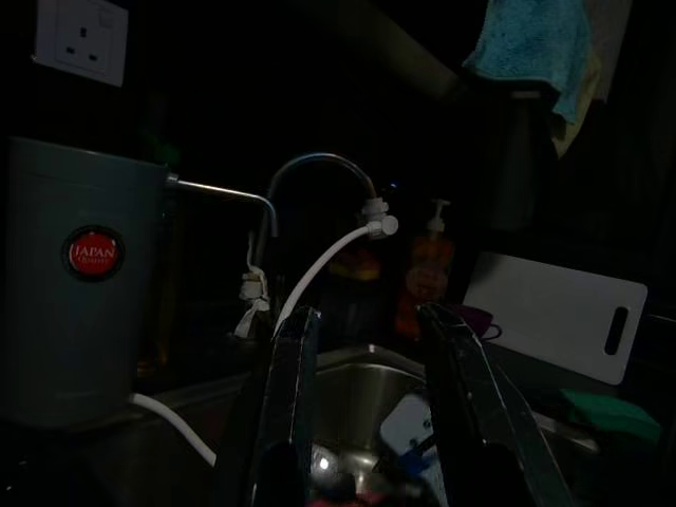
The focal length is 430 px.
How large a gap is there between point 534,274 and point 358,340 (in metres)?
0.399

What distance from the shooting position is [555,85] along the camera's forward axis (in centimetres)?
61.9

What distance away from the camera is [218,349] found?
0.600m

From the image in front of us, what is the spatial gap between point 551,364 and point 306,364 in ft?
2.870

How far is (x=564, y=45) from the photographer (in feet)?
2.044

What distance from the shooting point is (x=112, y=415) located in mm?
443

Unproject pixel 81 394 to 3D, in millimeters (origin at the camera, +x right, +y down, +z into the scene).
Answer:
(-237, 133, 393)

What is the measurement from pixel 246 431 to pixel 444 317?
0.160 feet

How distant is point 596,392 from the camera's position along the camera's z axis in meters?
0.730

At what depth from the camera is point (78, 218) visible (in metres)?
0.364

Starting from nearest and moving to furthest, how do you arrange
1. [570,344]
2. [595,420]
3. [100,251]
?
[100,251]
[595,420]
[570,344]

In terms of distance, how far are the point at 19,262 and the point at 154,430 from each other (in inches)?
8.65

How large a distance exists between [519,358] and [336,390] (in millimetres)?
389

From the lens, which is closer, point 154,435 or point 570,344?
point 154,435

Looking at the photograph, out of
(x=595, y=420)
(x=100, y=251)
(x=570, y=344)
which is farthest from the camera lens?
(x=570, y=344)

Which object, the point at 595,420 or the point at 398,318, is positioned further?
the point at 398,318

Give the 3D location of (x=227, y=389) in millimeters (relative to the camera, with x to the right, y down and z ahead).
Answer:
(-142, 177, 542)

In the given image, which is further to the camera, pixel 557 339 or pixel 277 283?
pixel 557 339

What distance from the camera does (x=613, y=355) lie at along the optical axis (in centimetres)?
78.1

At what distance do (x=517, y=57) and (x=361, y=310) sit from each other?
1.566 ft

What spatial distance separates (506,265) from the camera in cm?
92.4

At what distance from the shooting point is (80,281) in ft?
1.221

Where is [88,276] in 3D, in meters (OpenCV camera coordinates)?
(-0.219, 0.023, 0.374)
